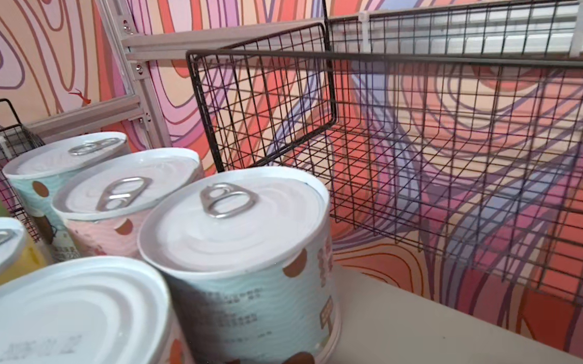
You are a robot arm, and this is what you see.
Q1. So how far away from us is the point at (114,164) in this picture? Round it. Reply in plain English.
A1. Maybe 21 centimetres.

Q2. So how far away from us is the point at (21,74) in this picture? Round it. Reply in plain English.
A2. Maybe 55 centimetres.

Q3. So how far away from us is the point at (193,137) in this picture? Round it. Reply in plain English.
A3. Maybe 65 centimetres.

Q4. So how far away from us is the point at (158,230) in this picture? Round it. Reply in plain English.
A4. Maybe 14 centimetres.

